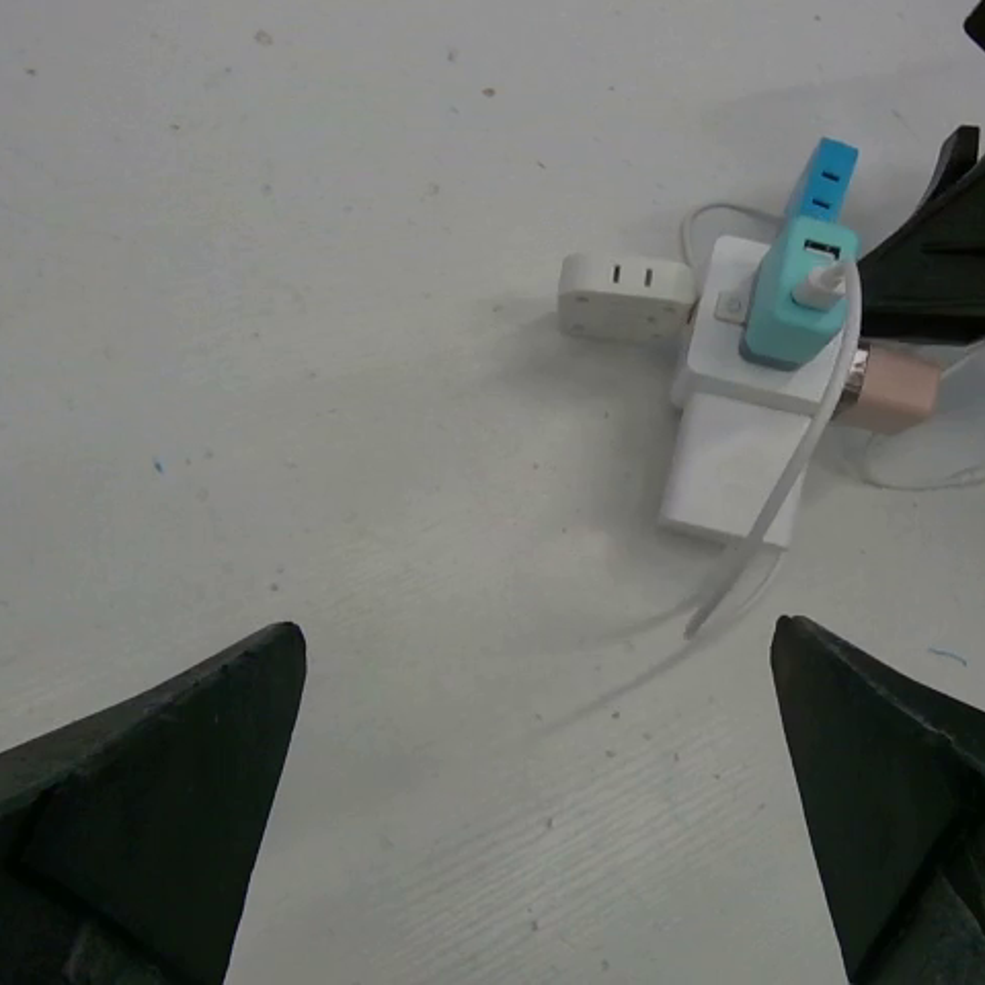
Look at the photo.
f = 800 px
Input: From the viewpoint of someone facing the lens, which side is the teal plug located at [786, 333] on when compared to the white plug located at [622, 298], left or right?
Output: Left.
Input: Which way should I slide the crop box to centre the teal plug located at [786, 333], right or left?
Output: Right.
